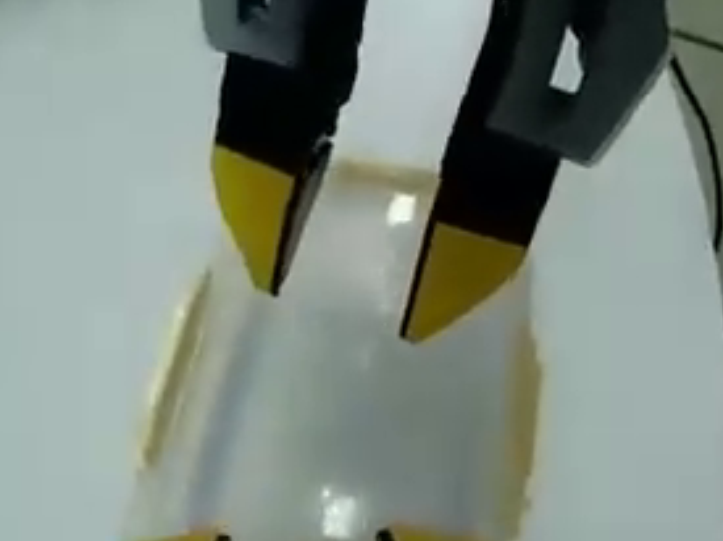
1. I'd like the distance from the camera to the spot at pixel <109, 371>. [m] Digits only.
0.237
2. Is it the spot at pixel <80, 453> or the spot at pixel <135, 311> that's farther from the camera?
spot at pixel <135, 311>
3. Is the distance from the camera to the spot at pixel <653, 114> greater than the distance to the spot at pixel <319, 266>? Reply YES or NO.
YES
